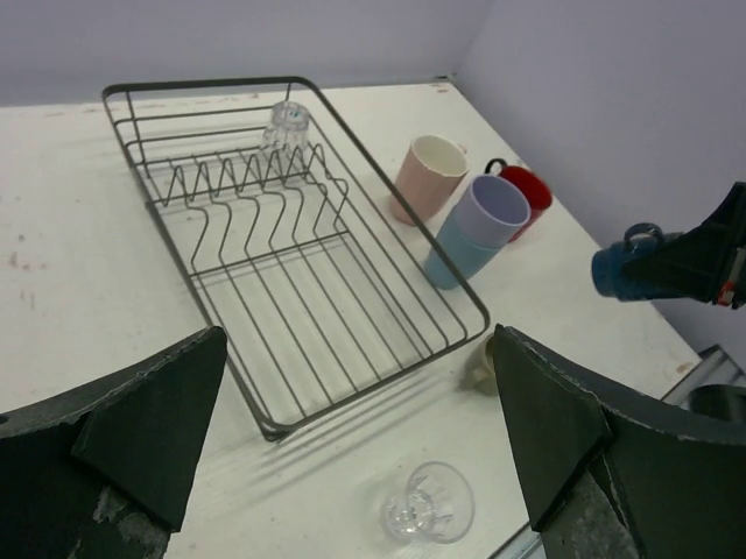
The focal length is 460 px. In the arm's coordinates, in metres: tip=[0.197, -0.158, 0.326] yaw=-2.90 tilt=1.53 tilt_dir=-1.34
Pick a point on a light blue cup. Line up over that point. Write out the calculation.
Light blue cup: at (491, 230)
Where the gripper would land: (243, 535)
Offset right in the image ≈ 0.202 m
Offset up in the image ≈ 0.291 m
Image right, in the arm's axes = (cos(yaw), sin(yaw)) = (cos(-2.90), sin(-2.90)) = (-0.971, -0.239)
Image up, in the arm's axes = (-sin(yaw), cos(yaw)) = (0.239, -0.971)
Move = offset right × image right + offset up × image up = 0.202 × (-0.971, -0.239) + 0.291 × (0.239, -0.971) = (-0.127, -0.331) m
New position = tip + move = (0.197, -0.158) + (-0.127, -0.331) = (0.070, -0.489) m
Length of the move = √((-0.127)² + (-0.331)²) = 0.355 m
Lined up already (within 0.02 m)? 0.355 ≥ 0.02, so no
